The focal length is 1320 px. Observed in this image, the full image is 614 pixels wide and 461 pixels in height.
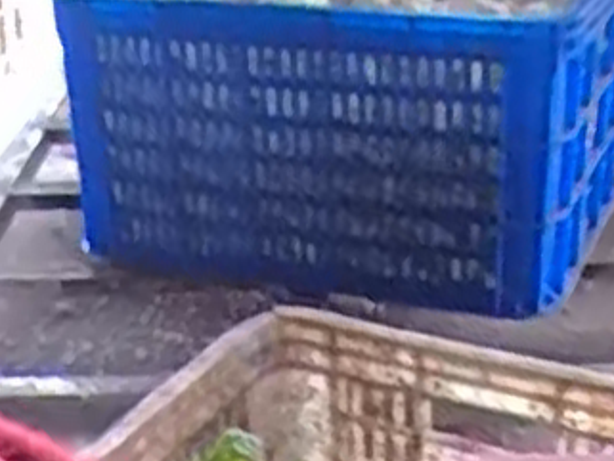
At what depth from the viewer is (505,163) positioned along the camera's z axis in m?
1.168

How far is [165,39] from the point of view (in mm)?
1224

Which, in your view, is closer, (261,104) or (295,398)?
(295,398)

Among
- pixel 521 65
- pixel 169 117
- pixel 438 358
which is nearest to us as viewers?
pixel 438 358

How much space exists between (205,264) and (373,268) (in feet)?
0.543

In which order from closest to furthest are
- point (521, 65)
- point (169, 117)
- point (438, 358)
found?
point (438, 358), point (521, 65), point (169, 117)

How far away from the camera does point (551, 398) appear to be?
2.691 ft

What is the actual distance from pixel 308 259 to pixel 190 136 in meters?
0.161

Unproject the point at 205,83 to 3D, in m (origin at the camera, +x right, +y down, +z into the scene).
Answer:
(-0.094, -0.136, 1.229)

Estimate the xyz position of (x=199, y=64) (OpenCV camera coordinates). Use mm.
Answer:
(-99, -153, 1225)

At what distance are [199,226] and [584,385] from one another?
55.7 cm

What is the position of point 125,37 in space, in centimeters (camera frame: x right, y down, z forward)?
(-17.1, -18.1, 124.8)

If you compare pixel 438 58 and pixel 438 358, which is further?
pixel 438 58

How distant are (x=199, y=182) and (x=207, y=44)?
5.42 inches

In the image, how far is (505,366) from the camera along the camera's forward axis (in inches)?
32.62

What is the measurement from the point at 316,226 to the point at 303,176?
0.049m

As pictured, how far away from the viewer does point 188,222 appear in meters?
1.281

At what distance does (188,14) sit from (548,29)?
1.064 feet

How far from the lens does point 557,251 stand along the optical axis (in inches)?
47.88

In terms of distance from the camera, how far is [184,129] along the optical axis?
4.114 feet

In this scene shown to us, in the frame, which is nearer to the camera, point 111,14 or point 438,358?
point 438,358

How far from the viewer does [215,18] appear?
1207mm

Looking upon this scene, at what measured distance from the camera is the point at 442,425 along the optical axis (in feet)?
2.846
